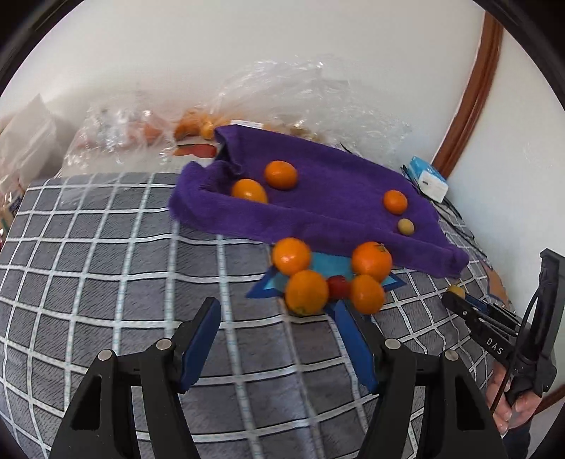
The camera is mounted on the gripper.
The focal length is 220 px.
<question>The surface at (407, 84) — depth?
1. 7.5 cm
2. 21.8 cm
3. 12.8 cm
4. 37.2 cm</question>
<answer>4</answer>
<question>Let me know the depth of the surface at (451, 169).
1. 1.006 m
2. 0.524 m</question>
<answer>2</answer>
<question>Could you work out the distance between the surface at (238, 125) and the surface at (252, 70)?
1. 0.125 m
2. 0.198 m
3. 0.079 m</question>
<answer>1</answer>
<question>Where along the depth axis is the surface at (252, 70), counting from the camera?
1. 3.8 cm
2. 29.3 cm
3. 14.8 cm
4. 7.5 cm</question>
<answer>2</answer>
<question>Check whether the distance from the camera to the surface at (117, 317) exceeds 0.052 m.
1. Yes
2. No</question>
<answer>1</answer>
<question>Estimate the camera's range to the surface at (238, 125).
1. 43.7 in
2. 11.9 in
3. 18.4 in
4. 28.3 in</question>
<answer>2</answer>
